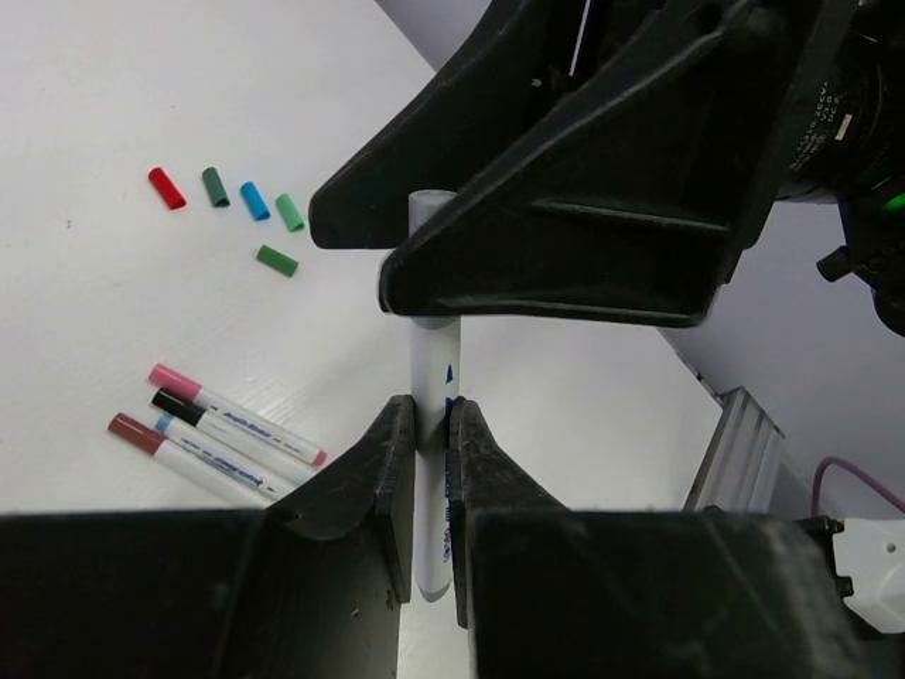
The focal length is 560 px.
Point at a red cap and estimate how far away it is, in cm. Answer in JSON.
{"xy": [127, 427], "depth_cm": 32.0}
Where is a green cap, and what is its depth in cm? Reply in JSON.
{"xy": [287, 208], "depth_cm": 45.0}
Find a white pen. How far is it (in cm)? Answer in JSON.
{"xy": [293, 470], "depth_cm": 36.0}
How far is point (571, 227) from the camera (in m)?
0.124
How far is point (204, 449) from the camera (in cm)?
33.7
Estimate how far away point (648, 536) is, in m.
0.033
